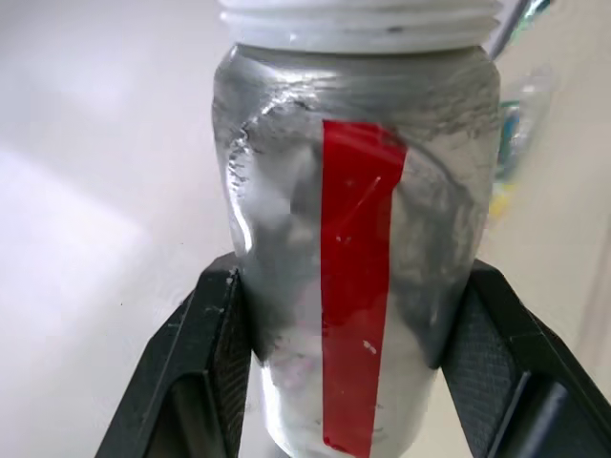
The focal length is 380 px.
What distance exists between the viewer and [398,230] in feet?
0.19

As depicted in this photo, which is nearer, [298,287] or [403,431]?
[298,287]

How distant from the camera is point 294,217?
60mm

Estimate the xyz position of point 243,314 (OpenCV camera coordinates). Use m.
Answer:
(-0.013, 0.018, 0.078)

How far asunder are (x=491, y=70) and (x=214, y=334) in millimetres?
63

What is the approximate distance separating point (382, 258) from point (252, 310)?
3.1cm

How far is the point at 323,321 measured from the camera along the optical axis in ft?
0.22

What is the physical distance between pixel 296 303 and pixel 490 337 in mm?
34

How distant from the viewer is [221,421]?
0.217ft

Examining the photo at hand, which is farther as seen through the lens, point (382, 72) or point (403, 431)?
point (403, 431)

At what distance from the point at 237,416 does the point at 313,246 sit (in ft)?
0.14

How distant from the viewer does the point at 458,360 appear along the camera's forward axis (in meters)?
0.08

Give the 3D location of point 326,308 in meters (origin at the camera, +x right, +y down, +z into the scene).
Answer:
(0.004, 0.014, 0.066)

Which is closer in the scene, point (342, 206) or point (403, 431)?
point (342, 206)

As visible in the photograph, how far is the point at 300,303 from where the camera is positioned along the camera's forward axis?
6.7cm

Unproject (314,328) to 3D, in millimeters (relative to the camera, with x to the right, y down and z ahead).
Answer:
(2, 18, 70)

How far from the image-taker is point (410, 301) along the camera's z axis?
0.215 feet

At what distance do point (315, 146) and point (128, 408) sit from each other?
49mm

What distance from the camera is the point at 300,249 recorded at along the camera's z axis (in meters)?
0.06

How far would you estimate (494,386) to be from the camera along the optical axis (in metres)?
0.06
